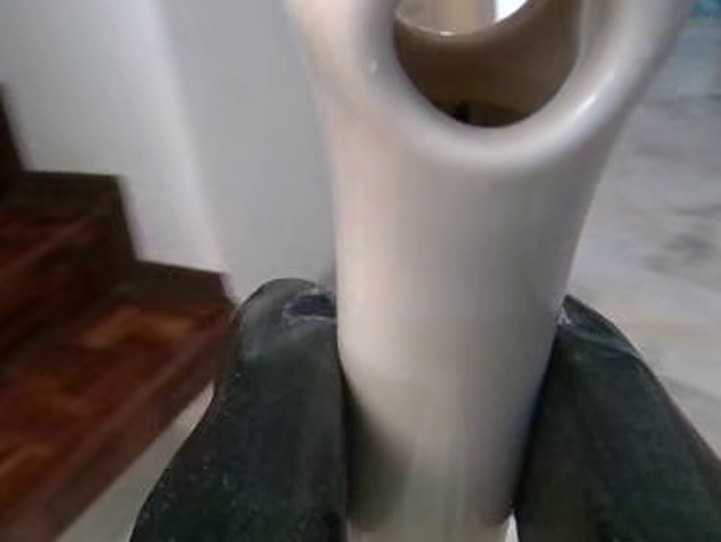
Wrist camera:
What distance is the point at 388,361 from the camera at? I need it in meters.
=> 0.072 meters.
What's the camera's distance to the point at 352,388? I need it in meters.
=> 0.077 meters.
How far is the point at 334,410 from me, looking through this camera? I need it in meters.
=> 0.072 meters.
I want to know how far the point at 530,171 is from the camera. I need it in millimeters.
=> 60 millimeters.
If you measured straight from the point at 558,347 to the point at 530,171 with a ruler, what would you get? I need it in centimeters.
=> 2.7 centimeters.
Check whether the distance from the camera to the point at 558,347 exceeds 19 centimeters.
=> Nope.
